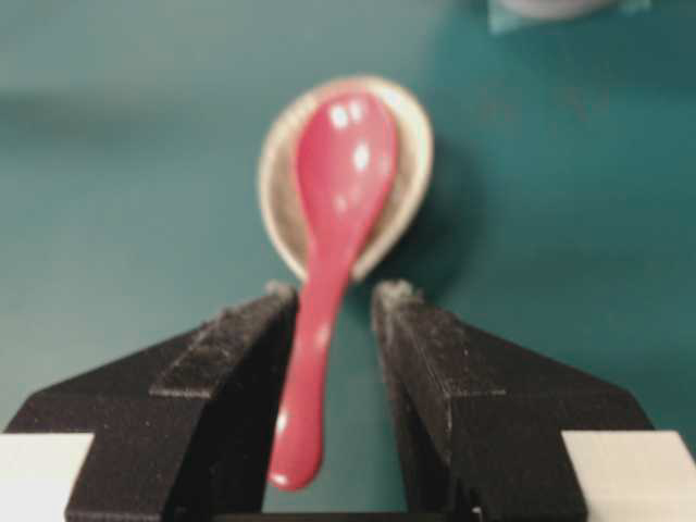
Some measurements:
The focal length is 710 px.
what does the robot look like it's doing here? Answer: It seems to be picking up or placing a spoon at a small bowl.
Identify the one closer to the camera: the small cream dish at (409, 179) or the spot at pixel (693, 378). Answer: the spot at pixel (693, 378)
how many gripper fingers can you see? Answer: Two fingers
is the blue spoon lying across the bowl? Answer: The spoon lying across the bowl is pinkish red, not blue.
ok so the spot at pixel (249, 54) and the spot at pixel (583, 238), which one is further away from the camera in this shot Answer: the spot at pixel (249, 54)
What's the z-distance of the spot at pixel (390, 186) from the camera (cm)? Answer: 24.8 cm
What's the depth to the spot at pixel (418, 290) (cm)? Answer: 24.8 cm
